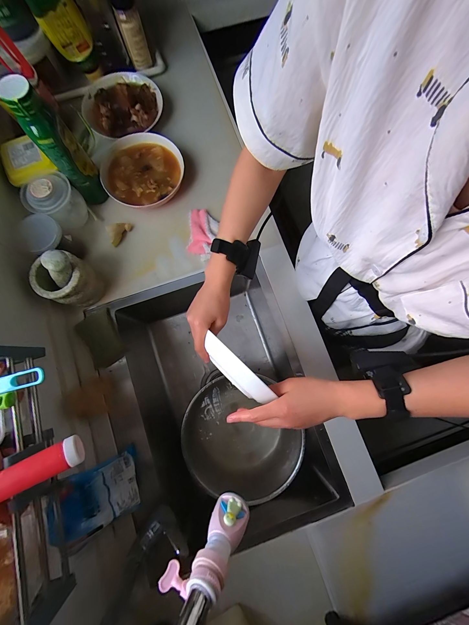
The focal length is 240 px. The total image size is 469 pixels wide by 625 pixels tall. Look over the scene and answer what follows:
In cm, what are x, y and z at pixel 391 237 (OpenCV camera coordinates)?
(15.7, -7.5, 23.8)

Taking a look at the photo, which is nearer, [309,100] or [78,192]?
[309,100]

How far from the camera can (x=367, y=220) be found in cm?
25.5

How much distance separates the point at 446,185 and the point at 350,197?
9.0cm

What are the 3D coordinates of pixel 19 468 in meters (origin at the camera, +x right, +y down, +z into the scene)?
(-0.251, 0.182, 0.279)

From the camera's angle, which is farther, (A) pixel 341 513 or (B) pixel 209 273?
(A) pixel 341 513

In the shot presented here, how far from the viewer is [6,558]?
29.7 centimetres

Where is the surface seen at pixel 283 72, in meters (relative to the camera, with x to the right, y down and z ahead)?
(0.044, -0.218, 0.217)

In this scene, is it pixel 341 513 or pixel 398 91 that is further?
pixel 341 513

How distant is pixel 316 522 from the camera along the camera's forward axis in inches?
19.54

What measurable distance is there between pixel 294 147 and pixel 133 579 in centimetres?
68.6

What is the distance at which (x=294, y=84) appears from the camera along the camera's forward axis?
217 millimetres

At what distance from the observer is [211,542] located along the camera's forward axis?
282mm

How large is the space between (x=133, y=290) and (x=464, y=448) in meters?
0.849

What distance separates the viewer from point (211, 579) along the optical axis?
240 millimetres

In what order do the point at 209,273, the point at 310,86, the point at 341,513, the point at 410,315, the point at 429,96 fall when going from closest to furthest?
1. the point at 429,96
2. the point at 310,86
3. the point at 410,315
4. the point at 209,273
5. the point at 341,513

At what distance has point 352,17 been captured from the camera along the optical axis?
0.160m

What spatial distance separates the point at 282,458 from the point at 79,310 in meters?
0.635

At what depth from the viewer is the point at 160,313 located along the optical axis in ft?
2.378

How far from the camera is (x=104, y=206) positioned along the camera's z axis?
0.622m

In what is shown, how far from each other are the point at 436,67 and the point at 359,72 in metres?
0.049

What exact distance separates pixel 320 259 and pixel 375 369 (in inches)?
8.47

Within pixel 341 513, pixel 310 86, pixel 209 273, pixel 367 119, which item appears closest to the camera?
pixel 367 119
